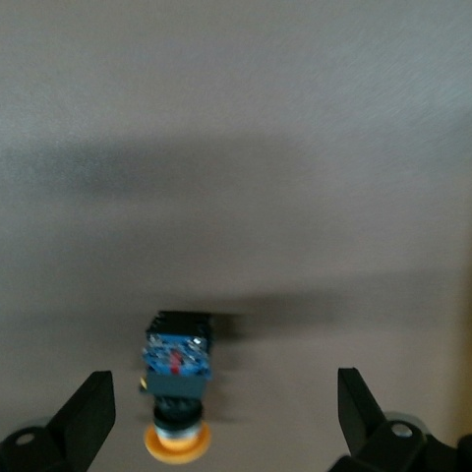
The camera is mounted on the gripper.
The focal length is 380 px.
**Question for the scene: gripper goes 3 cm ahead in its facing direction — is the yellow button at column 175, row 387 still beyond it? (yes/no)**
Yes

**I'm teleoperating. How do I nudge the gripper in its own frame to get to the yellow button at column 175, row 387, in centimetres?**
It's 3.0 cm left, 2.8 cm down and 4.1 cm forward.

